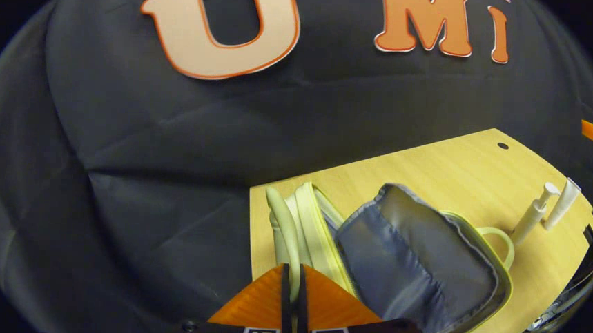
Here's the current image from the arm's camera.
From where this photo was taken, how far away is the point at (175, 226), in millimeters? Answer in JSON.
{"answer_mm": 474}
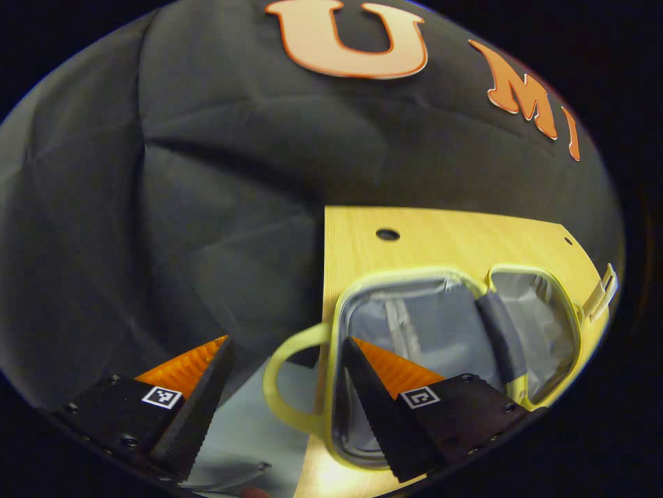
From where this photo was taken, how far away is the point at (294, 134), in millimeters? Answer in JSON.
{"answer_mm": 411}
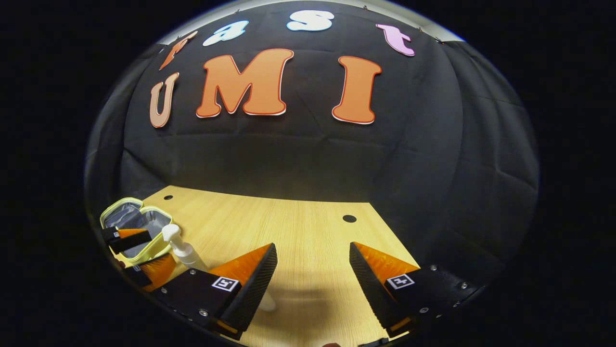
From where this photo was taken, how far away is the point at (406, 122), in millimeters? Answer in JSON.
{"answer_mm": 492}
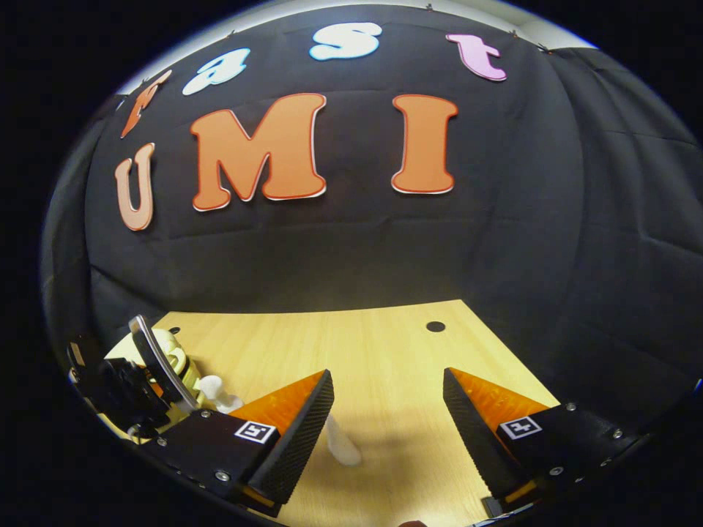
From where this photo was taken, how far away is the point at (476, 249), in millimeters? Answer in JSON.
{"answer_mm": 618}
